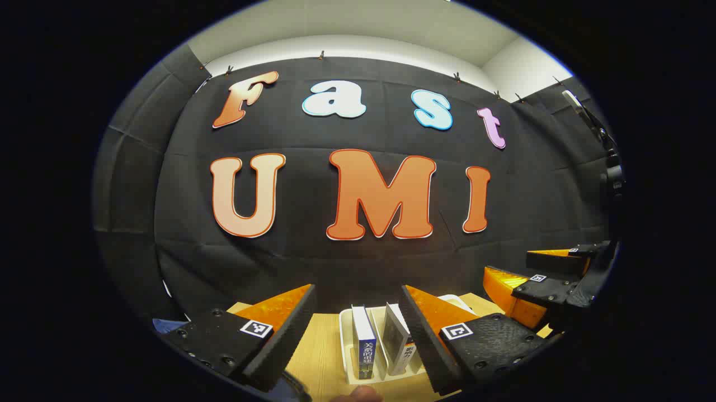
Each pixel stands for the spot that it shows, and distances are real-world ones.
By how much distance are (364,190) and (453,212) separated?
1.161 feet

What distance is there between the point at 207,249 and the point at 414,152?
0.94 metres

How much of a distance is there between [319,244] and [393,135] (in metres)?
0.50

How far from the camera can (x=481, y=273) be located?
0.66 metres

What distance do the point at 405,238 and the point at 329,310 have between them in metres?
0.46

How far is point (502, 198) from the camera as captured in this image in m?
0.64

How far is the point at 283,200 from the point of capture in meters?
0.55

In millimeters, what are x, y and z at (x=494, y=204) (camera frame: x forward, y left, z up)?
(632, -616, 3)

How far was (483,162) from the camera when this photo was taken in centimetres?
60.5

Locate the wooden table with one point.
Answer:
(314,347)

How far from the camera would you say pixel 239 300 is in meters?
0.58

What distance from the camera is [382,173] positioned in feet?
1.89

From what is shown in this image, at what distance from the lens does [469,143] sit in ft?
1.96

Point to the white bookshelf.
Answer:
(345, 347)

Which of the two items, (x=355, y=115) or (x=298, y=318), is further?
(x=355, y=115)

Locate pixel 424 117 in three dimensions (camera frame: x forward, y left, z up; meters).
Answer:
(0.588, -0.264, 0.390)

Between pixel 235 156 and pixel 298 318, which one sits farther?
pixel 235 156

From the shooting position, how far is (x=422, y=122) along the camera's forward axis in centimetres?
58.7
